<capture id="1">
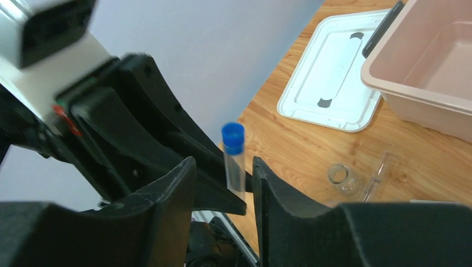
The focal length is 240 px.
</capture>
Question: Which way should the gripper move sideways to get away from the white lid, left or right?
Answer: Left.

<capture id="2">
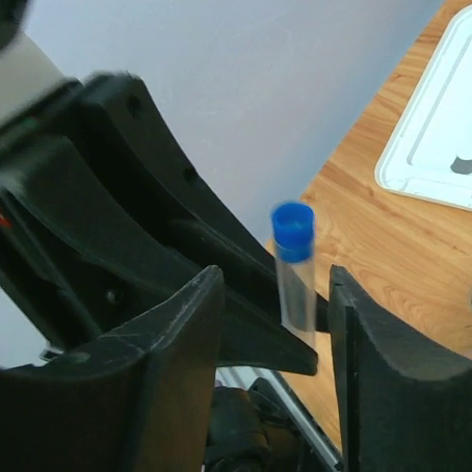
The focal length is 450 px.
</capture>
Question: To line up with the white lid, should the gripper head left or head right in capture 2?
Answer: Right.

